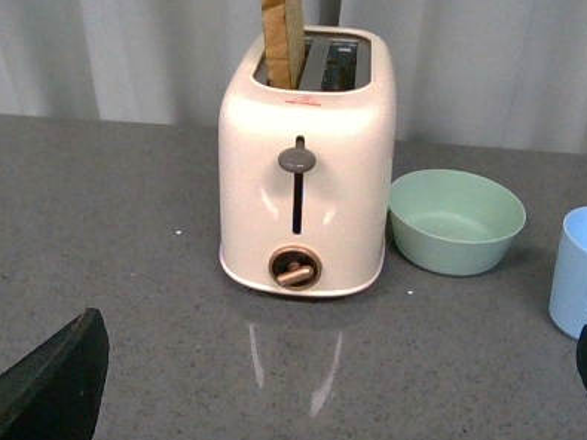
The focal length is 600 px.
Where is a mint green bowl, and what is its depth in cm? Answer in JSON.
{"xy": [455, 219], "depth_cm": 57.0}
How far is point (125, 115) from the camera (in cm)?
74.1
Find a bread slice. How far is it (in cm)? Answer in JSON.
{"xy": [283, 23], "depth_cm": 41.3}
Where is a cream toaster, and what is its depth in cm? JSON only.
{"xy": [306, 152], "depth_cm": 37.3}
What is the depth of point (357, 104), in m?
0.388
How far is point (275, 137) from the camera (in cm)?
38.1
